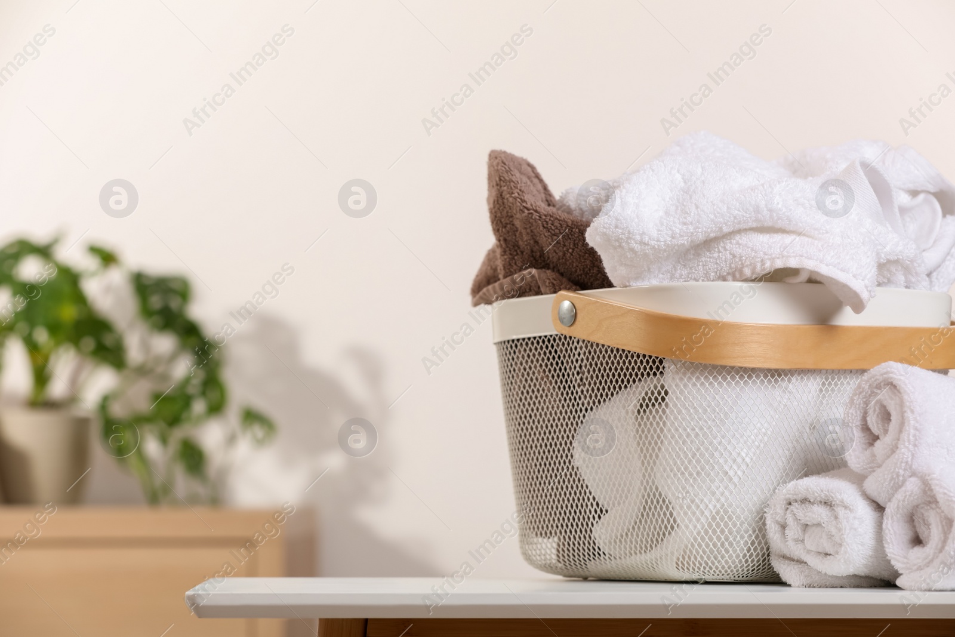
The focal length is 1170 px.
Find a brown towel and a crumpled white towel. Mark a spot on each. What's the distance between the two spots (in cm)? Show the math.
Brown towel: pixel (532, 238), depth: about 98.0 cm
Crumpled white towel: pixel (752, 224), depth: about 88.3 cm
Offset across the image: about 16.1 cm
Depth offset = 98.0 - 88.3 = 9.7 cm
Distance = sqrt(offset across the image^2 + depth offset^2) = sqrt(16.1^2 + 9.7^2) = 18.8 cm
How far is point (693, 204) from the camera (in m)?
0.896
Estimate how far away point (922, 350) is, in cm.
92.0
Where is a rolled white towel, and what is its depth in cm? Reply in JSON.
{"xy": [827, 533], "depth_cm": 84.4}
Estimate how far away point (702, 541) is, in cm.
89.0
